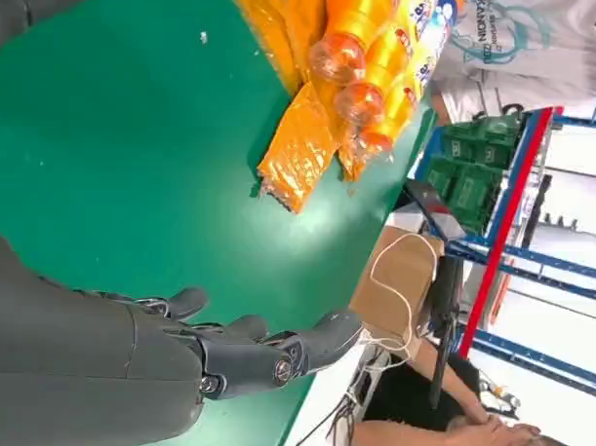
Question: 200 cm — is pixel (496, 188) closer than that to the camera? Return JSON.
Answer: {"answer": false}

Question: Pixel (443, 276) and pixel (59, 272): distance in cm? Return JSON.
Answer: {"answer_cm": 71.9}

Question: How far is pixel (12, 177) from me, looking through this camera in cm? Return JSON.
Answer: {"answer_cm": 24.3}

Question: How far does pixel (496, 177) sit from pixel (12, 177) in cm? Return JSON.
Answer: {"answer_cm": 292.5}

Question: Would pixel (496, 177) be farther from the viewpoint than pixel (59, 272)? Return JSON.
Answer: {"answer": true}

